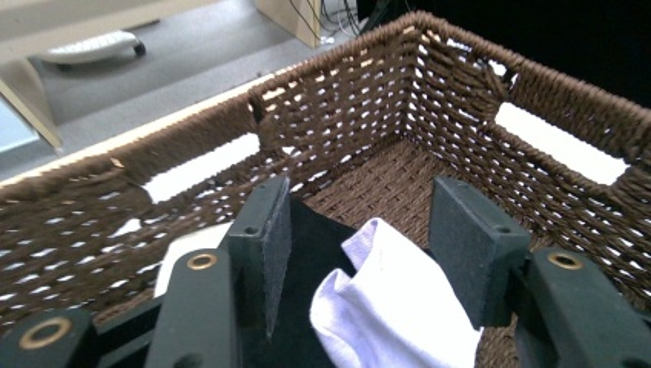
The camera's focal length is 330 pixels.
(1) Find the distance between the spot at pixel <571, 233> and the camera.
Solution: 0.233 metres
(2) What is the distance between the camera and the spot at pixel <350, 164>?
Solution: 0.305 metres
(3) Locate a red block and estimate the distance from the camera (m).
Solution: Not in this picture
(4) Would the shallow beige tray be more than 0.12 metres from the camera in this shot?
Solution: Not found
